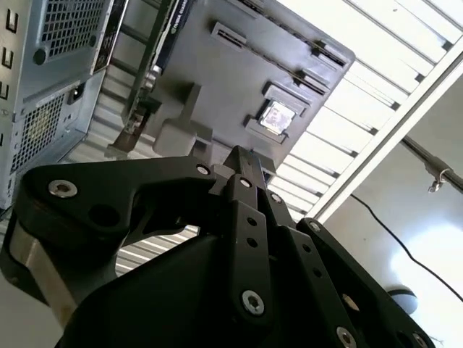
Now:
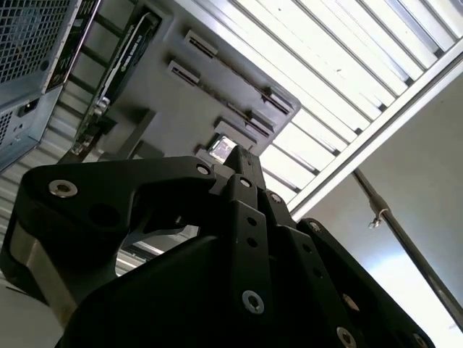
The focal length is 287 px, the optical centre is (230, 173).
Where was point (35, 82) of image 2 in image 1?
[85, 60]
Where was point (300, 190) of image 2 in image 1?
[357, 154]
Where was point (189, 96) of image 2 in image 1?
[235, 62]
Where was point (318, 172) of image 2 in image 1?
[376, 131]
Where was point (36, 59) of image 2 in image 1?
[86, 31]
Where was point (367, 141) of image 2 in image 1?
[429, 88]
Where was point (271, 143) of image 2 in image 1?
[323, 105]
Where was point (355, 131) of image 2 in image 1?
[416, 78]
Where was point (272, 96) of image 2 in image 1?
[326, 47]
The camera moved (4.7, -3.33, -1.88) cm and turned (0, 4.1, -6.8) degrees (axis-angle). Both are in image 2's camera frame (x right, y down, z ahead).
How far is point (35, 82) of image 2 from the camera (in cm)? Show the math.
Same point in image 1: (85, 60)
Lens distortion: small
Without the rotation = (85, 60) rotated by (0, -4.1, 6.8) degrees = (74, 37)
Shift in y = 37 − 82 = -45 px
Pixels from centre = 37 − 173 = -136 px
Depth = (focal length × move down − pixels from centre × move ahead) ÷ shift = (287 × (-3.33) − (-136) × (-1.88)) ÷ (-45) = (-955.71 − 255.68) ÷ (-45) = -1211.39 ÷ (-45) = 26.9 cm
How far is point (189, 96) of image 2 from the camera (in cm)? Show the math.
Same point in image 1: (235, 62)
Lens distortion: small
Without the rotation = (235, 62) rotated by (0, -4.1, 6.8) degrees = (228, 62)
Shift in x = 228 − 189 = 39 px
Pixels from centre = 228 − 230 = -2 px
Depth = (focal length × move right − pixels from centre × move ahead) ÷ shift = (287 × 4.7 − (-2) × (-1.88)) ÷ 39 = (1348.9 − 3.76) ÷ 39 = 1345.14 ÷ 39 = 34.5 cm
